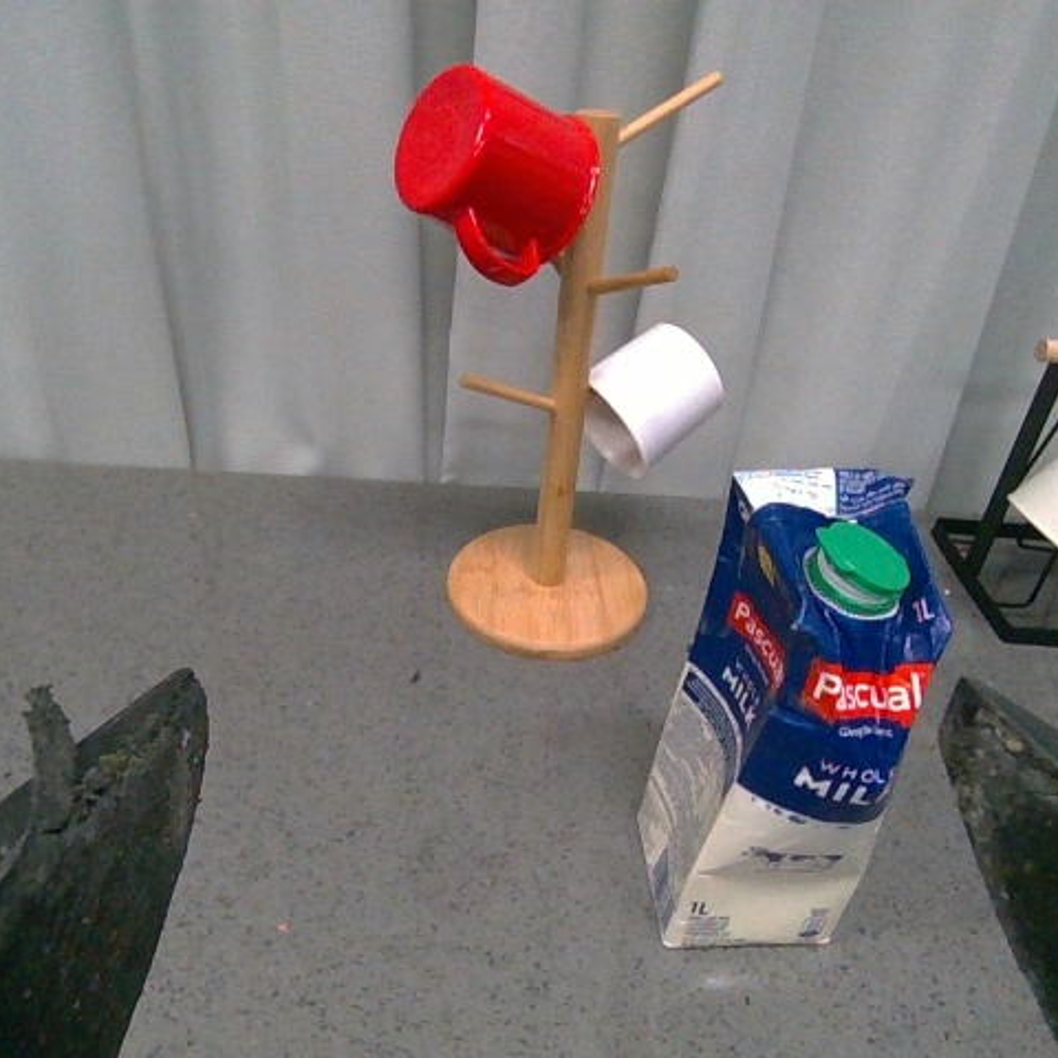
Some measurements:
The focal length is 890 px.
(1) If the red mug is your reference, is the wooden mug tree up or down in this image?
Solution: Down
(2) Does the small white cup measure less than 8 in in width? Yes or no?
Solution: Yes
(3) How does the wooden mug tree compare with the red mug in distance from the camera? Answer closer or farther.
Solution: Farther
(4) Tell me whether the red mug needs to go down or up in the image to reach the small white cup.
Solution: Down
